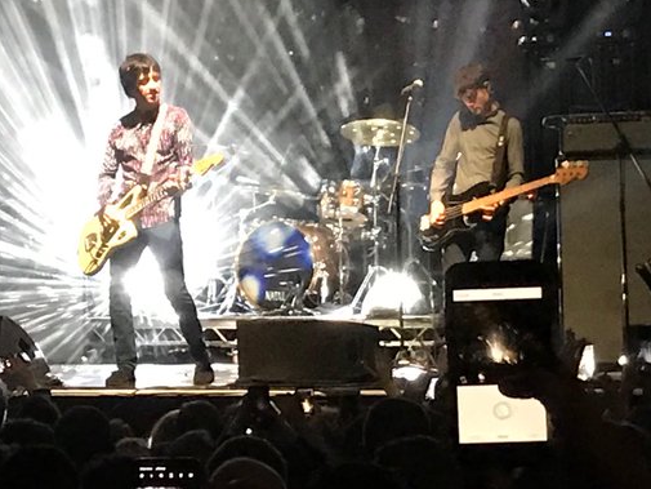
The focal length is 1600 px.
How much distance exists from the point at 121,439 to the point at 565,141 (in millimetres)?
7968

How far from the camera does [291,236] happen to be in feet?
44.7

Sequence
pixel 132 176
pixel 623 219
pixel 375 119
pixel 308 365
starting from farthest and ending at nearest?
pixel 375 119
pixel 623 219
pixel 132 176
pixel 308 365

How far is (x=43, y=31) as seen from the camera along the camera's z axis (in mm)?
16973

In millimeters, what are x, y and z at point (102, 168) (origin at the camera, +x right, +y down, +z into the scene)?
(-1362, -463, 9697)

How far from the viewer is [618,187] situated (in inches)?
480

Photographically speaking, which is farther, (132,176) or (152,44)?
(152,44)

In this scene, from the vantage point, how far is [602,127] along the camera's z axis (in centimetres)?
1226

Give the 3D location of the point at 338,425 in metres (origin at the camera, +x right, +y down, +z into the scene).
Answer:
(0.05, 0.73, 6.52)

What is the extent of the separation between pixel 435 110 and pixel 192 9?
9.34ft

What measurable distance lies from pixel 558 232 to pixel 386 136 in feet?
7.86

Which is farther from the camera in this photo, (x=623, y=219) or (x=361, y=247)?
(x=361, y=247)

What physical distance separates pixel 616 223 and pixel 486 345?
9328mm

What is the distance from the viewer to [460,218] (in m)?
10.6

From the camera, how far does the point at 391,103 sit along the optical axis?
1708 cm

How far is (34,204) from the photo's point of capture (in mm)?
15547

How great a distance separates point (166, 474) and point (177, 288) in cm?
701

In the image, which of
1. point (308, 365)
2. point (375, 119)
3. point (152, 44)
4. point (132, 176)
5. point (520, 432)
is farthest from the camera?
point (152, 44)

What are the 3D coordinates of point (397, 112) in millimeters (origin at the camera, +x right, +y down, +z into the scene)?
(748, -1367, 16671)

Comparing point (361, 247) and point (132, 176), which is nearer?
point (132, 176)

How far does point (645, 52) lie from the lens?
15256mm

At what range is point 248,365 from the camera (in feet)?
24.2

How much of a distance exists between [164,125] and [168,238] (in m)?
0.66
